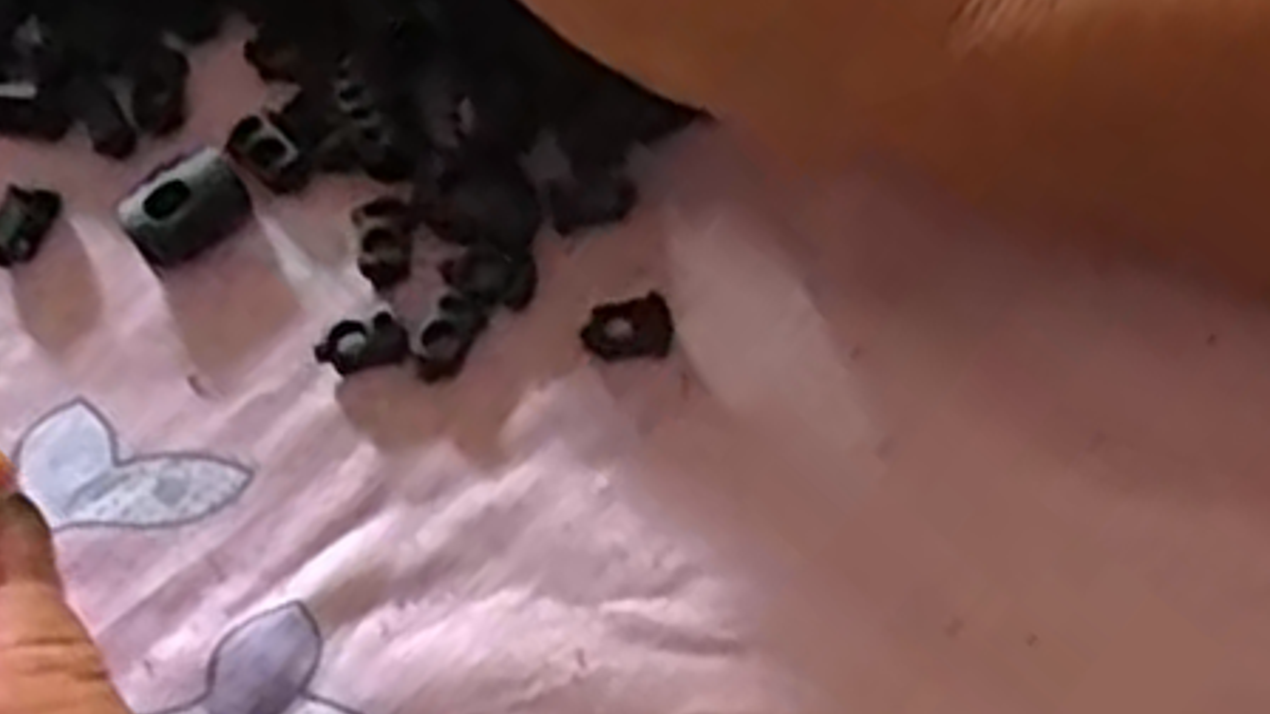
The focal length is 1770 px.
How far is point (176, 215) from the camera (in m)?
0.308
